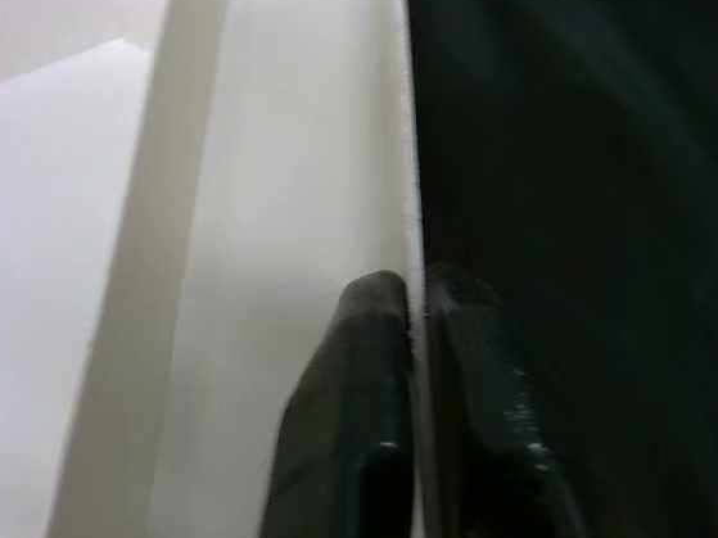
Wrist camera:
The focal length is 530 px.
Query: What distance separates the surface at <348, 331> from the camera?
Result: 68 mm
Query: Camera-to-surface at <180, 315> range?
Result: 144 mm
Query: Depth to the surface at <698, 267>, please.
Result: 138 mm
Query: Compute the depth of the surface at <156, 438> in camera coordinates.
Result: 126 mm
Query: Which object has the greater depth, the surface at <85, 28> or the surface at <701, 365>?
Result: the surface at <85, 28>
